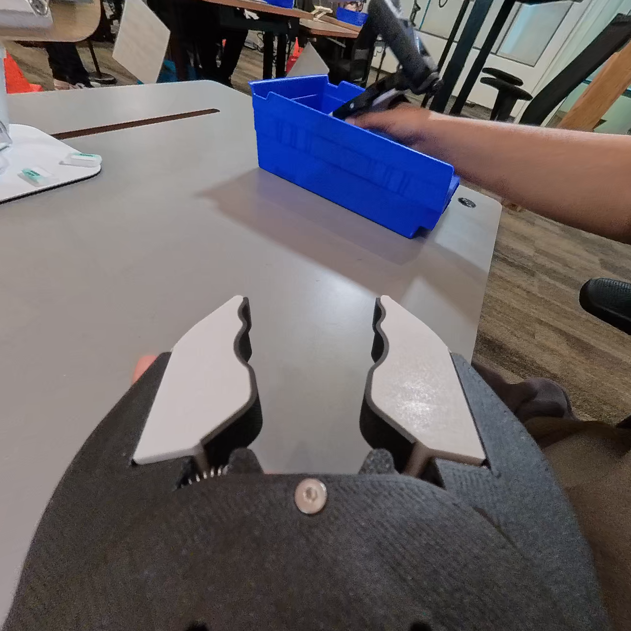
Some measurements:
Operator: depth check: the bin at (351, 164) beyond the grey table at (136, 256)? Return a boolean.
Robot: True
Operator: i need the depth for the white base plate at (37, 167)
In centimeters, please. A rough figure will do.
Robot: 30 cm
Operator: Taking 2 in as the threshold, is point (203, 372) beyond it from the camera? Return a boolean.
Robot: True
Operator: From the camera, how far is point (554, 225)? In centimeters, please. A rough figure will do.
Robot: 237 cm
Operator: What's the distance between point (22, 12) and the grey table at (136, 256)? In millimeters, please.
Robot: 197 mm
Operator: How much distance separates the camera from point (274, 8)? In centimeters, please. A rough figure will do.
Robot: 190 cm
